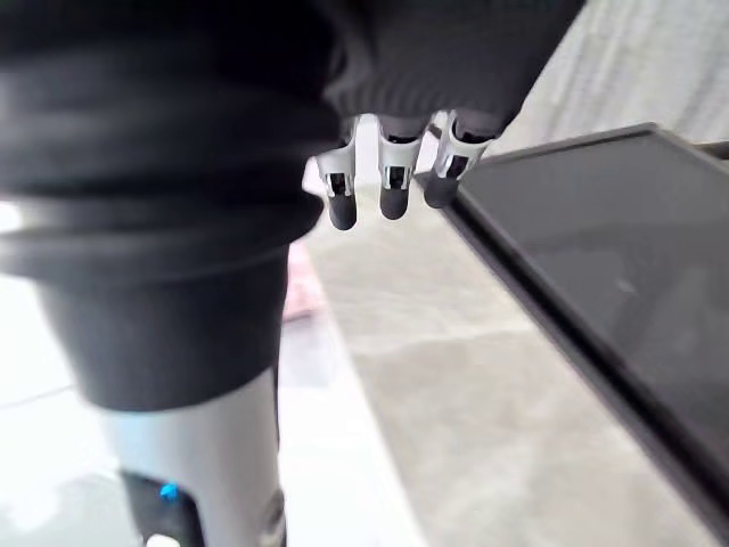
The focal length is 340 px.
**Depth reading at the spot at pixel 332,63 (cm)? Number only.**
6.2

**How far back from the lens is the spot at pixel 654,439 (cm)? Number only.**
22.1

**Is the gap between the camera and the spot at pixel 504,488 smaller than 9 cm? (yes/no)**
No.

**Calculate the distance from the spot at pixel 654,439 to the spot at pixel 504,488. Measure in cm. Number only.**
10.8

**Estimate the distance from the camera to the spot at pixel 422,105. Measure in cm. Number only.**
8.4

**Which of these two is further from the camera: the spot at pixel 476,354, the spot at pixel 538,24?**
spot at pixel 476,354

**Quick one: depth of the spot at pixel 567,380 (cm)? Number only.**
24.9

